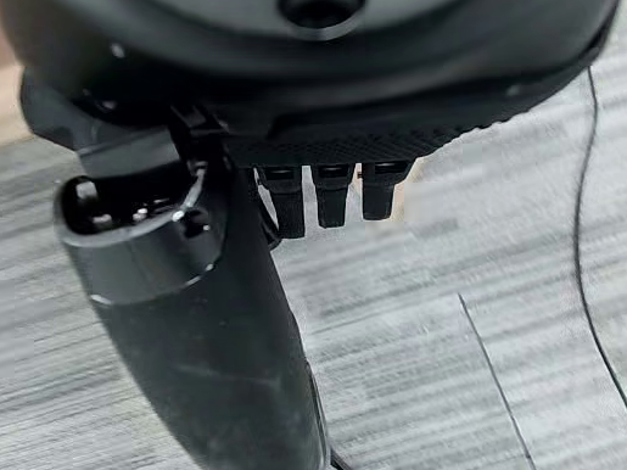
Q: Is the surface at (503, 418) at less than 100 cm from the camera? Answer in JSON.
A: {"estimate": true}
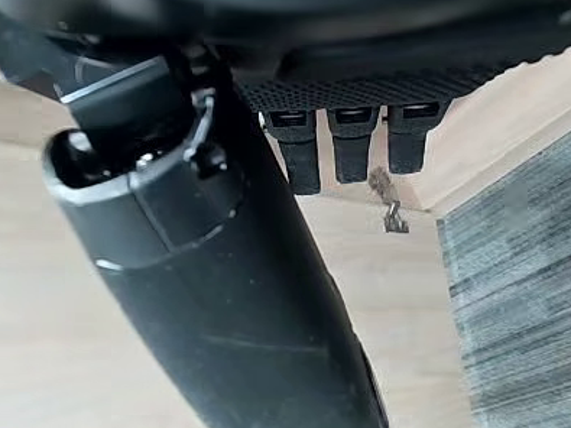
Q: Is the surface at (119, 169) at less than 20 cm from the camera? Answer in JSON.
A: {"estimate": true}
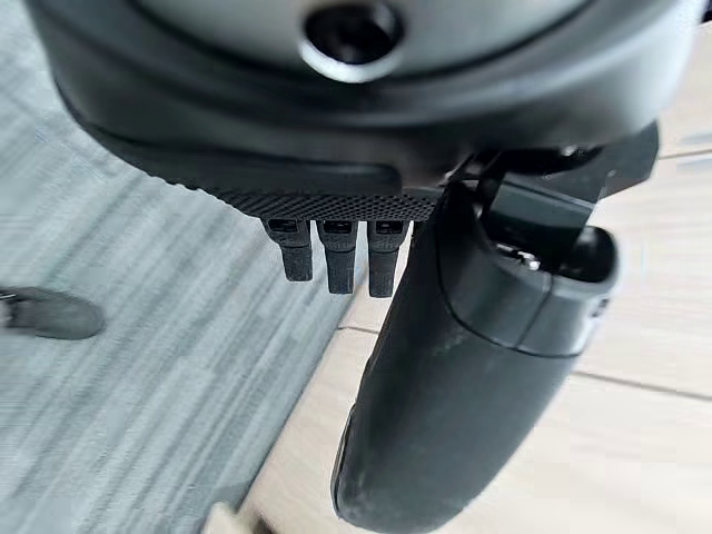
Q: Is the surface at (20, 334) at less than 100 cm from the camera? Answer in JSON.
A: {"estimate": true}
